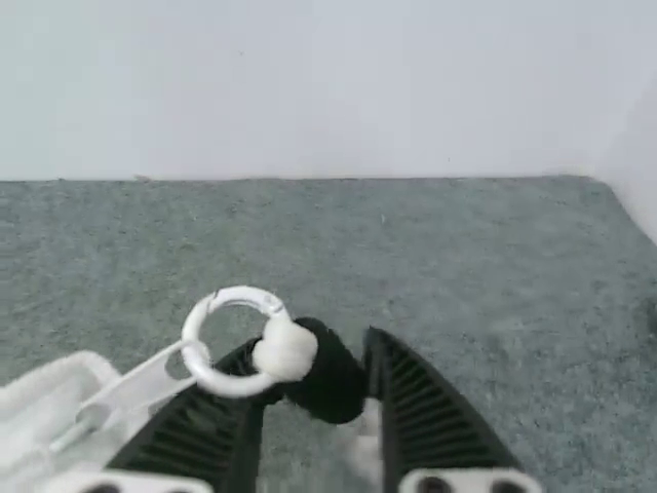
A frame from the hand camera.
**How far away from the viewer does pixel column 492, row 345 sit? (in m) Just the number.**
0.342

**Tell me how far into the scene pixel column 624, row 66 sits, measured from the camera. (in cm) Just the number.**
40.5

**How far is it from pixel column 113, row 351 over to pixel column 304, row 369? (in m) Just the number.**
0.259

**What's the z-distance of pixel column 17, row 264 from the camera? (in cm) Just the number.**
39.5

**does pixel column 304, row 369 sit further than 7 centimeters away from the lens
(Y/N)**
Y

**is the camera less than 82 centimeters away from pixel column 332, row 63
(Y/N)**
Y

